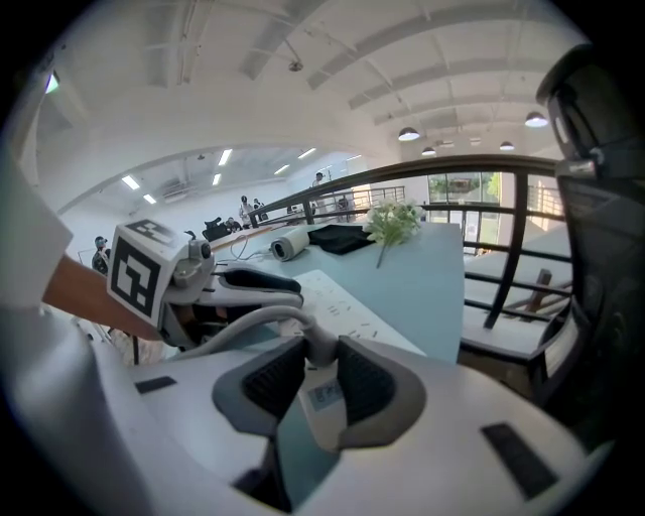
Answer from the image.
Would point column 405, row 313 be more than 39 cm from the camera in this shot?

No.

Point column 191, row 257 closer than 7 cm to the lens?

No.

How far does point column 245, row 250 lie from the point of view of this shot?

Point column 245, row 250 lies at roughly 70.0 cm from the camera.

Need the farther of point column 311, row 297 and point column 271, row 136 from the camera.

Of point column 311, row 297 and point column 271, row 136, the one with the larger depth is point column 271, row 136.

Tell me the depth offset from point column 381, row 239 to point column 205, row 206.

The front-to-back separation from point column 381, row 239 back to point column 205, row 206 is 438.8 cm.

Can you measure point column 205, row 206 to point column 271, row 136?

Measured point to point, point column 205, row 206 and point column 271, row 136 are 443.4 cm apart.

How far off is point column 245, row 250 from point column 191, row 257?

From point column 191, row 257 to point column 245, row 250 it is 62.3 cm.

